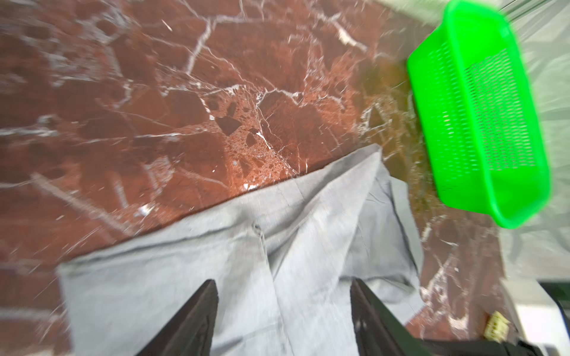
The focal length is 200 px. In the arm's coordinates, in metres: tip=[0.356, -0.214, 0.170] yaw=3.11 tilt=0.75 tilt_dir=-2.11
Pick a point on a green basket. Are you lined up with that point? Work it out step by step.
Green basket: at (473, 134)
Where the gripper would land, going straight down: (228, 247)
Offset right in the picture ≈ 0.350 m
Offset up in the picture ≈ 0.146 m
Picture right, in the arm's axes = (cos(yaw), sin(yaw)) = (cos(3.11), sin(3.11)) = (-1.000, 0.032)
Picture up, in the arm's axes = (-sin(yaw), cos(yaw)) = (-0.032, -1.000)
Move = offset right · picture right + offset up · picture up = 0.350 · (-1.000, 0.032) + 0.146 · (-0.032, -1.000) = (-0.355, -0.135) m
Target = tip + move = (0.356, -0.214) + (-0.355, -0.135) = (0.001, -0.349) m
Length of the move = √((-0.355)² + (-0.135)²) = 0.380 m
Lined up (within 0.02 m)? 0.380 ≥ 0.02, so no
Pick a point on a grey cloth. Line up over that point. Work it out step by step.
Grey cloth: at (282, 245)
Where the gripper would land, going straight down: (228, 247)
Offset right in the picture ≈ 0.064 m
Offset up in the picture ≈ -0.001 m
Picture right, in the arm's axes = (cos(yaw), sin(yaw)) = (cos(3.11), sin(3.11)) = (-1.000, 0.032)
Picture up, in the arm's axes = (-sin(yaw), cos(yaw)) = (-0.032, -1.000)
Move = offset right · picture right + offset up · picture up = 0.064 · (-1.000, 0.032) + (-0.001) · (-0.032, -1.000) = (-0.064, 0.003) m
Target = tip + move = (0.356, -0.214) + (-0.064, 0.003) = (0.292, -0.211) m
Length of the move = √((-0.064)² + 0.003²) = 0.064 m
Lined up before the move (within 0.02 m)? 0.064 ≥ 0.02, so no
